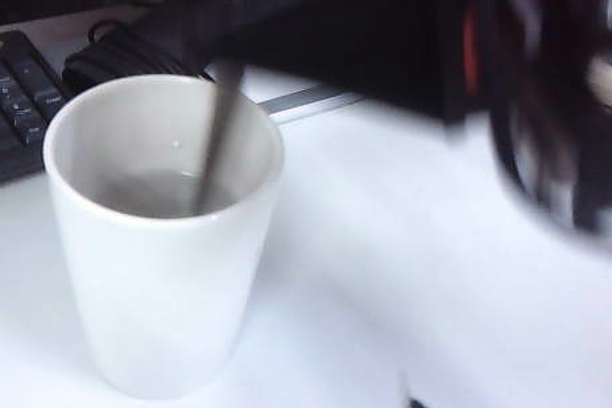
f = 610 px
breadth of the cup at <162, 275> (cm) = 7.3
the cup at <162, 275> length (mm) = 134
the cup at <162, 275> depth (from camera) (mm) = 198
